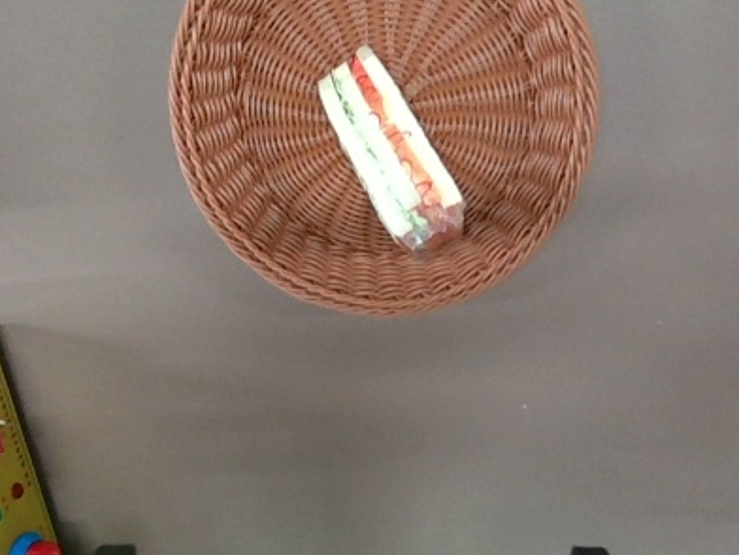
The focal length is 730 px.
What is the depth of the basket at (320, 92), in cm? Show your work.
Actual size ≈ 29.0 cm
Edges: (170, 92), (596, 92)
Size in pixels = 596 − 170 = 426 px
Depth = focal length × actual size ÷ size in pixels = 730 × 29.0 ÷ 426 = 49.7 cm
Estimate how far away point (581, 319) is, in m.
0.608
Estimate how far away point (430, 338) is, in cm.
61.8
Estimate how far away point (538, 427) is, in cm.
64.6
